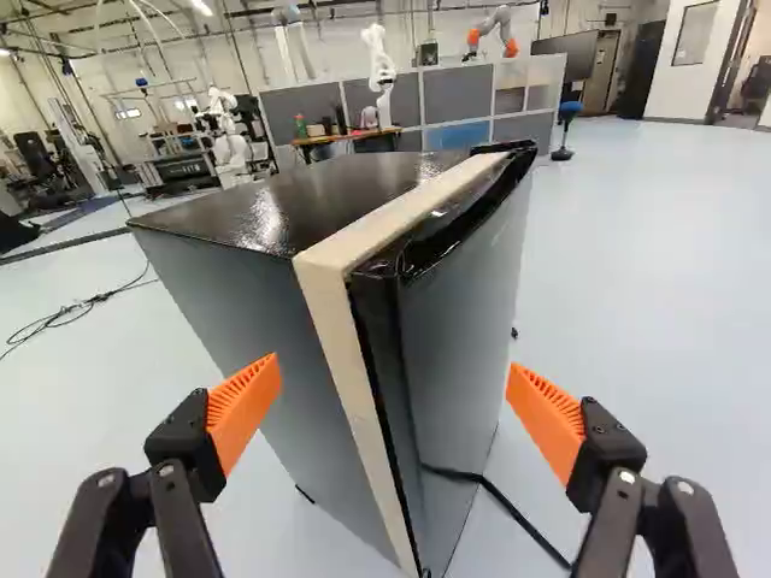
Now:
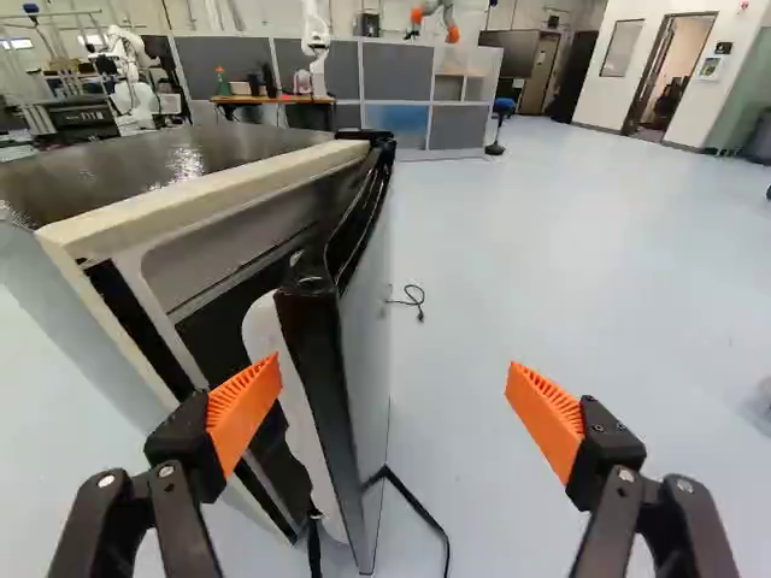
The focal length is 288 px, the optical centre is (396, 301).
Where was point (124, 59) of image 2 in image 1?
[224, 116]
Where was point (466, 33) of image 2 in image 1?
[523, 45]
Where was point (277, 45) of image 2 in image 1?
[346, 87]
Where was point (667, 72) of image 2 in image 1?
[753, 52]
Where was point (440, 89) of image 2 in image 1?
[501, 103]
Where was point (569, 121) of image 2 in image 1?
[640, 116]
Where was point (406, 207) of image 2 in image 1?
hidden
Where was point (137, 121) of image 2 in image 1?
[234, 168]
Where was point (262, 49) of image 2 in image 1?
[333, 93]
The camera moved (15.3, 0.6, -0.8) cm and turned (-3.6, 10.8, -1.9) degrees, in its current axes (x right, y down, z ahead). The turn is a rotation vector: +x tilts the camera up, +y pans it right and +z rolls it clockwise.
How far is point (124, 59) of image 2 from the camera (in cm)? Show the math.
In image 1: (224, 116)
Lens distortion: too large to triangulate
Estimated depth ≈ 180.3 cm
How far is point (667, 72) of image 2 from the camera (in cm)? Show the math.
In image 1: (753, 52)
Lens distortion: too large to triangulate
Estimated depth ≈ 538.7 cm
